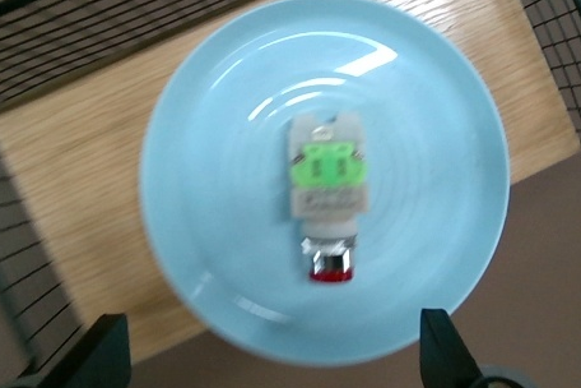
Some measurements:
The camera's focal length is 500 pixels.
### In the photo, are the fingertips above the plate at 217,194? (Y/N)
N.

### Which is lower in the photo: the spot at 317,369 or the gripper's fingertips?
The spot at 317,369.

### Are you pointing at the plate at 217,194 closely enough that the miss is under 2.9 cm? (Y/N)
N.

